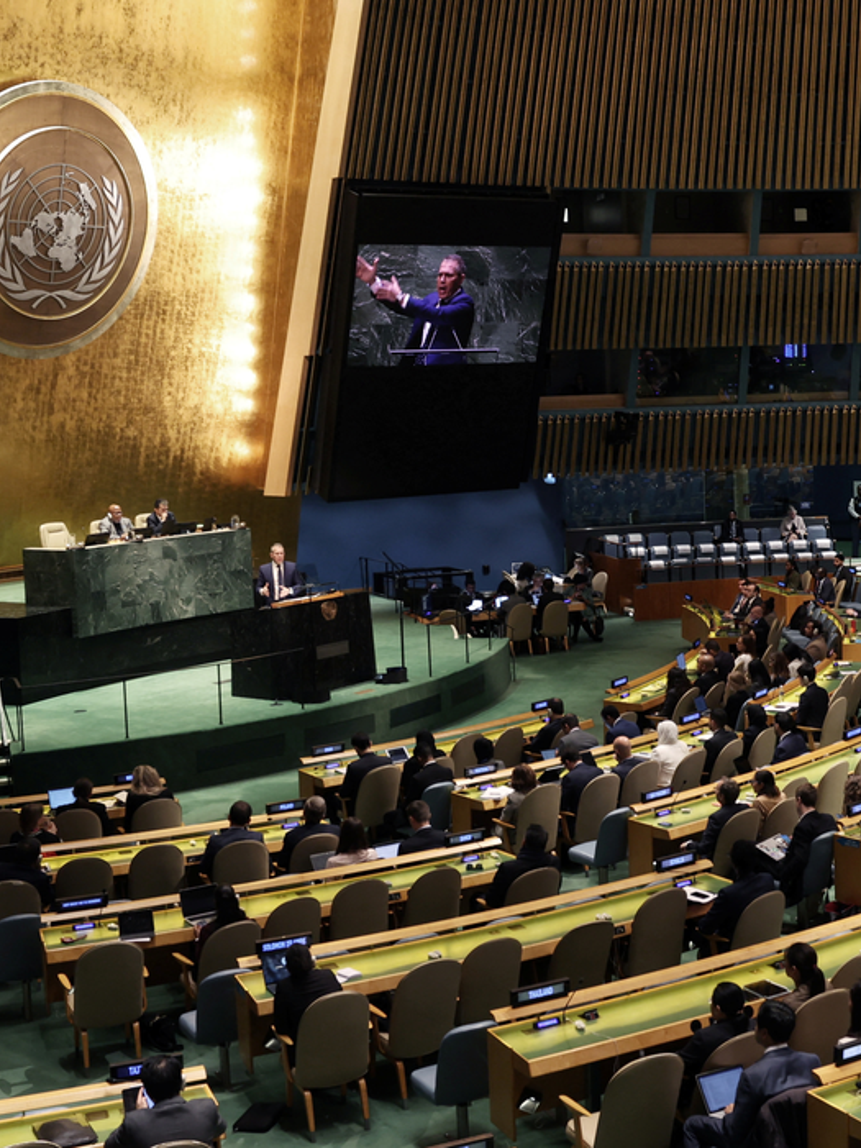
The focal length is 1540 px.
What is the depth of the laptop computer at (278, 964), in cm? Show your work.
Edges: (271, 939), (272, 993)
Actual size ≈ 27.4 cm
Apparent size = √((272 − 271)² + (993 − 939)²) = 54 px
Distance = focal length × actual size ÷ apparent size = 1540 × 27.4 ÷ 54 = 781.4 cm
